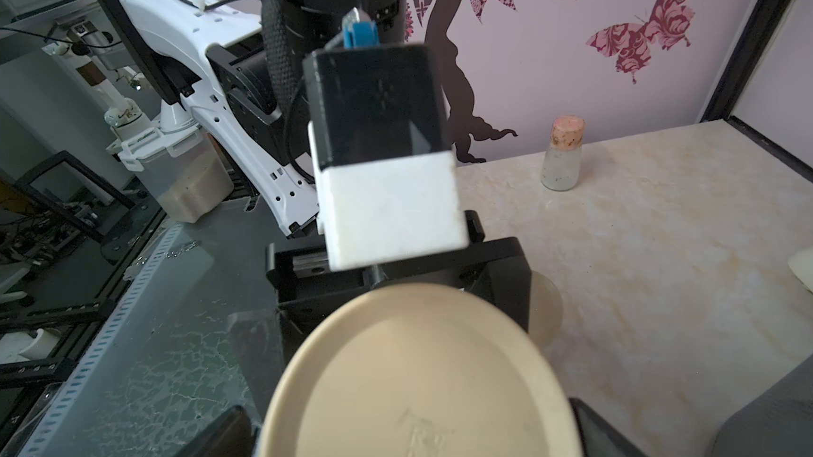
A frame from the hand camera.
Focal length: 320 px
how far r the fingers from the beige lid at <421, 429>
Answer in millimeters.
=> 15 millimeters
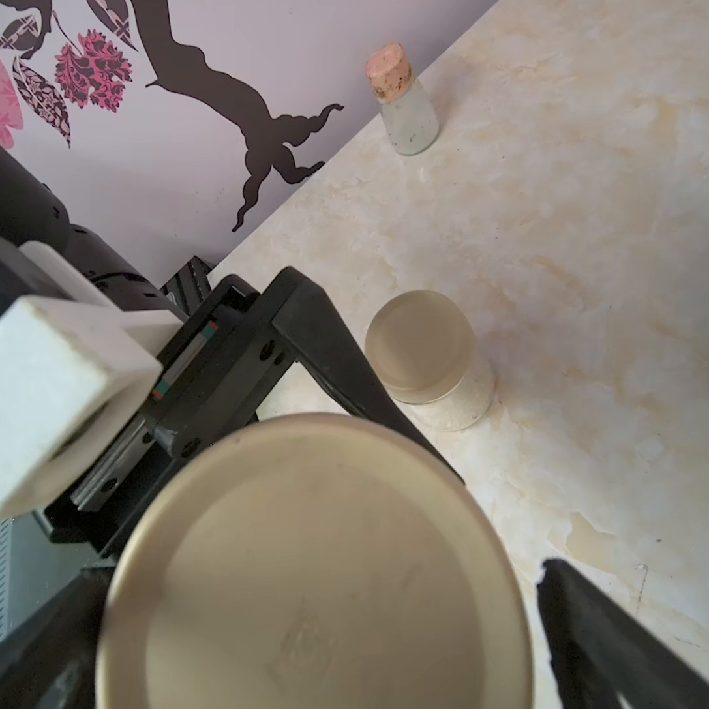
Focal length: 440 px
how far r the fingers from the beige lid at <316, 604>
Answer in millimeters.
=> 6 millimeters
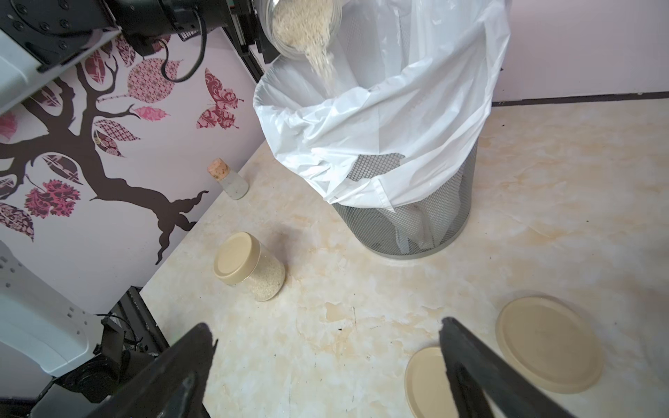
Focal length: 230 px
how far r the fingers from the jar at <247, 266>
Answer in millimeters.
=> 312 millimeters
